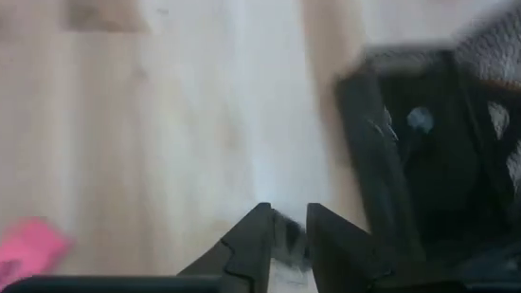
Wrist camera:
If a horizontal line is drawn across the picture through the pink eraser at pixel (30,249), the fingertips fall above it.
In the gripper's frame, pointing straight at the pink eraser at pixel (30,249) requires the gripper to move down.
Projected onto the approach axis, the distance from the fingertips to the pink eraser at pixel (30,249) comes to 0.011 m.
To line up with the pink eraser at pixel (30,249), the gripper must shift left.
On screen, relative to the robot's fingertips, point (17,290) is lower.
